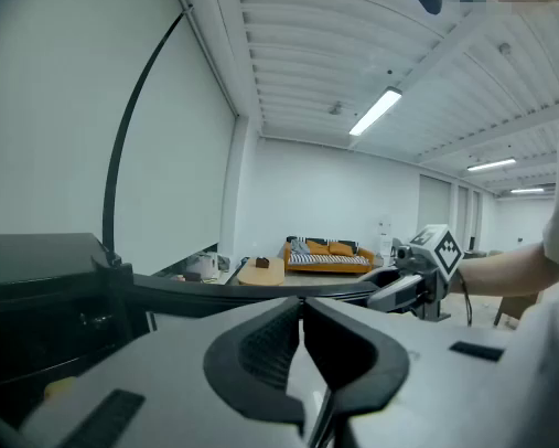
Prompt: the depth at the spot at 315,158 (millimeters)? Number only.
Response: 3510

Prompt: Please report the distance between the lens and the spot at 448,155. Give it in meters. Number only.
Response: 2.421

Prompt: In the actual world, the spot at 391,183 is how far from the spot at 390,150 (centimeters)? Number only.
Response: 84.2

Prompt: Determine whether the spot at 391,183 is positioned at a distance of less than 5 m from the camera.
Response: yes

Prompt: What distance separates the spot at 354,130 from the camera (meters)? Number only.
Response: 2.269

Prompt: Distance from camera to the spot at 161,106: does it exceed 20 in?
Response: yes

